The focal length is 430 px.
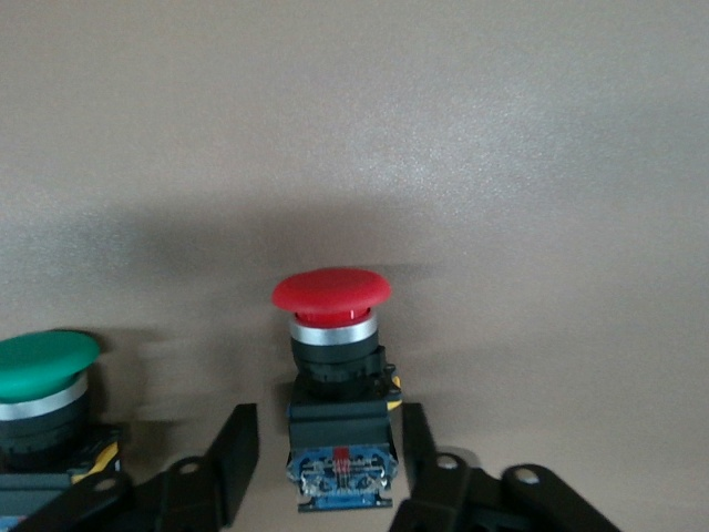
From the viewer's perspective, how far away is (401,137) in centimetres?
15.1

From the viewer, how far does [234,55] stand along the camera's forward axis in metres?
0.145

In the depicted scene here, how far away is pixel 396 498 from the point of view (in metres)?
0.173

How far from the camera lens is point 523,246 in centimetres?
15.7

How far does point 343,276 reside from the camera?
0.149 metres

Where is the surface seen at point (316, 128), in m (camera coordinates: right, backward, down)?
(-0.014, -0.150, -0.049)

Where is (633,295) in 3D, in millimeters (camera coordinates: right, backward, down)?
(105, -161, 10)

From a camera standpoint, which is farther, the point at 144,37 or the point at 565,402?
the point at 565,402

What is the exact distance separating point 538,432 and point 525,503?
0.268 feet

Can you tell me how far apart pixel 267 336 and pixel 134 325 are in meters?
0.050

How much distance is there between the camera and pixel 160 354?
16.2cm

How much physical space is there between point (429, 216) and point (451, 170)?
0.060 ft

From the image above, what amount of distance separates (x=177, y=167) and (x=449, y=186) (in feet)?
0.317

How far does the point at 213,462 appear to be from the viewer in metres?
0.119

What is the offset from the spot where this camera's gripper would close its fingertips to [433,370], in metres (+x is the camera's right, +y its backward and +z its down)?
(0.040, -0.001, -0.020)

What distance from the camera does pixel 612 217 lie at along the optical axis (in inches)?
6.14

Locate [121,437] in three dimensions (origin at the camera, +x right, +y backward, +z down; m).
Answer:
(-0.092, -0.165, 0.066)

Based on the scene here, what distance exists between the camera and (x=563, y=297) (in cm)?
16.1

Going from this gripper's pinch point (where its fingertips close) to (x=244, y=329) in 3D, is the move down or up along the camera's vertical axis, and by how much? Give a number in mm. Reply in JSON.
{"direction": "up", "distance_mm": 36}

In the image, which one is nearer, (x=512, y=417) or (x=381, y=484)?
(x=381, y=484)

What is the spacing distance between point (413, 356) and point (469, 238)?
0.049 meters

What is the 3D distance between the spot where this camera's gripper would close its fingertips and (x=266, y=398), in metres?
0.026

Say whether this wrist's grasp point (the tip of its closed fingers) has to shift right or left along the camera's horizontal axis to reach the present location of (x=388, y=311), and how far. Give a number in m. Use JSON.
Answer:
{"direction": "right", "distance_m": 0.023}

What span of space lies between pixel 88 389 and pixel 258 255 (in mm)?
78
